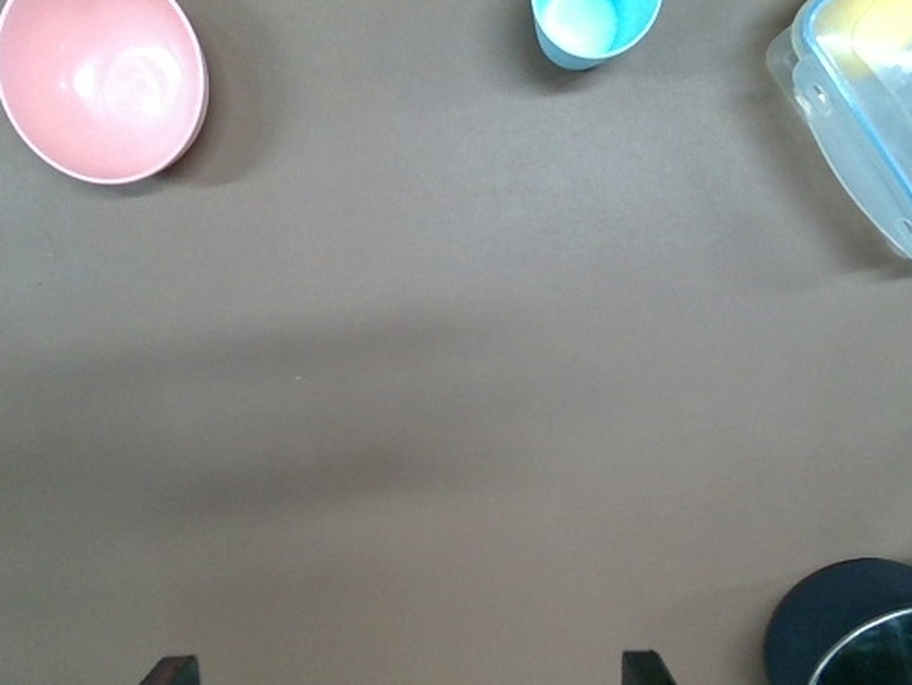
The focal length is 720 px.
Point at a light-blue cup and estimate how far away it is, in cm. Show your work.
Position in the image: (595, 2)
Endpoints: (534, 12), (658, 12)
Apparent size = 658 - 534 = 124 px
Real size ≈ 8.5 cm
Distance from the camera = focal length * real size / apparent size = 720 * 8.5 / 124 = 49.4 cm
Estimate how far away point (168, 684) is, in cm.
13.4
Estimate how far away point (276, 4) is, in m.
0.492
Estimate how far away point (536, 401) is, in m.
0.552
